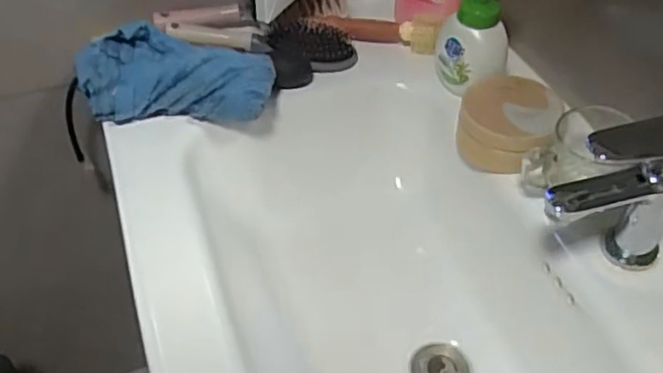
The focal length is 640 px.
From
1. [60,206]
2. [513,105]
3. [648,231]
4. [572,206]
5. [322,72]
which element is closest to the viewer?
[572,206]

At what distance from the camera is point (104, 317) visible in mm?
1130

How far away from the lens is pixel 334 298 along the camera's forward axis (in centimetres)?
69.8

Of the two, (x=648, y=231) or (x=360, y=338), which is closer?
(x=648, y=231)

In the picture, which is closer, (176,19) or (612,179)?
(612,179)

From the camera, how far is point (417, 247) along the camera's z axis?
72.7cm

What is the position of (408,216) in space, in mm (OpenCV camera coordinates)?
(89, 35, 739)

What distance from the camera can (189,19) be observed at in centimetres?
79.5

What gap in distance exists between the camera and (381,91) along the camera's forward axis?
2.570 feet

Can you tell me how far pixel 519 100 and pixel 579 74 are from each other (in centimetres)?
18.5

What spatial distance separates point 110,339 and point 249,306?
59.4 centimetres

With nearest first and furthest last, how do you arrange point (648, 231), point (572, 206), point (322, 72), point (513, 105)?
point (572, 206), point (648, 231), point (513, 105), point (322, 72)

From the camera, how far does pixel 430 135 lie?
2.498ft

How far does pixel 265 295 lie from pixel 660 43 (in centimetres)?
54.8

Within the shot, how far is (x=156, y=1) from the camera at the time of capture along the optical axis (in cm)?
77.8

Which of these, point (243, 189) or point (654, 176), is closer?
point (654, 176)

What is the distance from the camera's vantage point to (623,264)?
1.939ft

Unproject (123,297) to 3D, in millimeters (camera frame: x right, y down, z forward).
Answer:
(-362, 193, 1105)

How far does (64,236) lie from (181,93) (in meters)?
0.47

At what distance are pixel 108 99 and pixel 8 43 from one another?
193 millimetres

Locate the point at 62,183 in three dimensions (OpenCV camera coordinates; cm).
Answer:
(-40.2, -0.5, 95.4)

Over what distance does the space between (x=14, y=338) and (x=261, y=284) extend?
696 mm

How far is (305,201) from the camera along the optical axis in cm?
74.0
